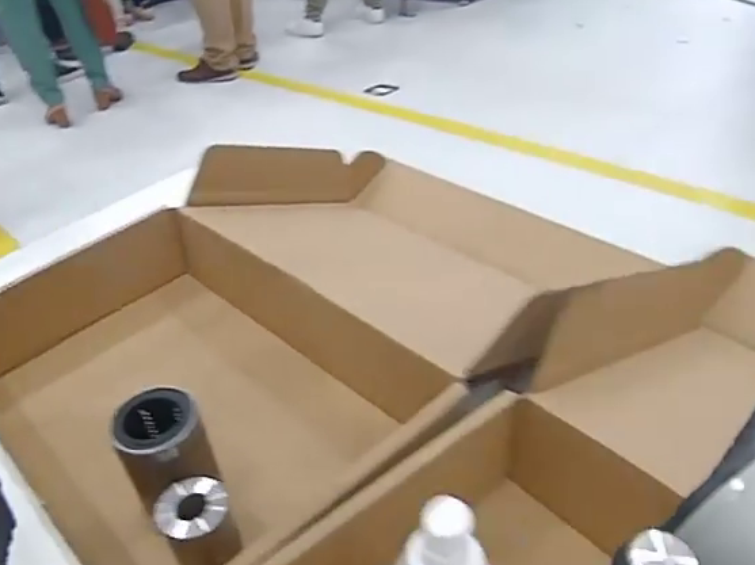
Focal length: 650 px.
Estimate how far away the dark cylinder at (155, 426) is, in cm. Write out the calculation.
Physical span ≈ 5.6 cm
Edge pixels: (139, 393), (180, 479)
Apparent span = √((180 - 139)² + (479 - 393)²) = 95 px
Distance = focal length × physical span / apparent span = 650 × 5.6 / 95 = 38.3 cm
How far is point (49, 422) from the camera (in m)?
0.468
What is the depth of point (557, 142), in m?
2.076
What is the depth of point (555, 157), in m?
2.012
